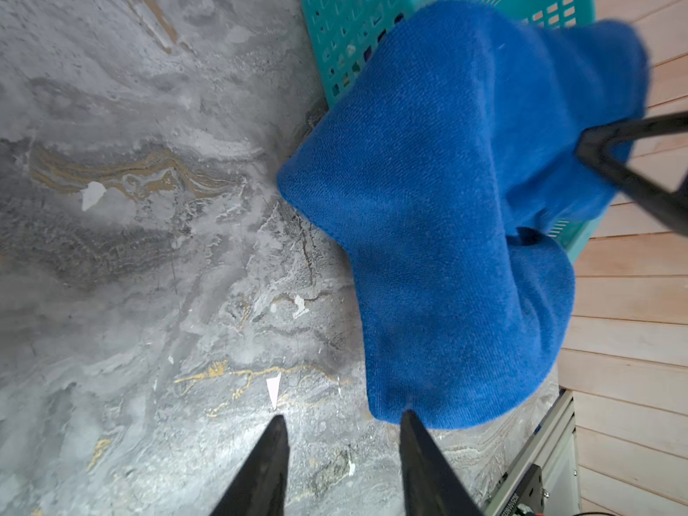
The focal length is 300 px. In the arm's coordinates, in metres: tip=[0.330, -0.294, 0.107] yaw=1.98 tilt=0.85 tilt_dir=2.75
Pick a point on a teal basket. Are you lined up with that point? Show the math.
Teal basket: at (350, 15)
Going straight down, the gripper lands at: (232, 369)
Error right in the picture ≈ 0.039 m
Error up in the picture ≈ 0.184 m
Picture right, in the arm's axes = (cos(yaw), sin(yaw)) = (cos(1.98), sin(1.98)) = (-0.398, 0.917)
Picture up, in the arm's axes = (-sin(yaw), cos(yaw)) = (-0.917, -0.398)
Move = error right · picture right + error up · picture up = 0.039 · (-0.398, 0.917) + 0.184 · (-0.917, -0.398) = (-0.184, -0.037) m
New position = tip + move = (0.330, -0.294) + (-0.184, -0.037) = (0.146, -0.331) m
Distance to move = √((-0.184)² + (-0.037)²) = 0.188 m
Lined up (within 0.02 m)? 0.188 ≥ 0.02, so no
